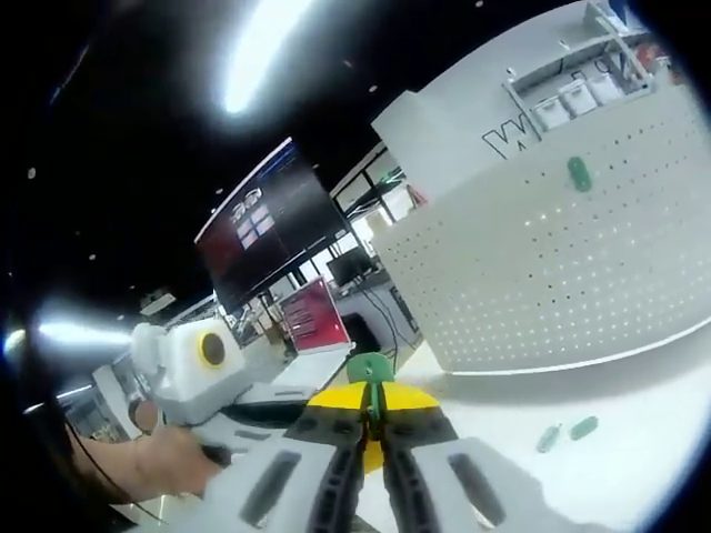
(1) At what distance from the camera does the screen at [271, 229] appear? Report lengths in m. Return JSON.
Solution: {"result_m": 0.67}
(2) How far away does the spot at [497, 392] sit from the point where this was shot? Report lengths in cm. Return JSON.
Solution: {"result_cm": 36}
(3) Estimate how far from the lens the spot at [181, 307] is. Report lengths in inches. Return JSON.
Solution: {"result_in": 165}
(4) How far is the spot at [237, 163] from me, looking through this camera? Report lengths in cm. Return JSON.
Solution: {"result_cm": 216}
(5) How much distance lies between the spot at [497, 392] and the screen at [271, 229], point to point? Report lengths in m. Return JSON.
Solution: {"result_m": 0.73}
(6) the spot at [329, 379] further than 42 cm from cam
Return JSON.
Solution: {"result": true}
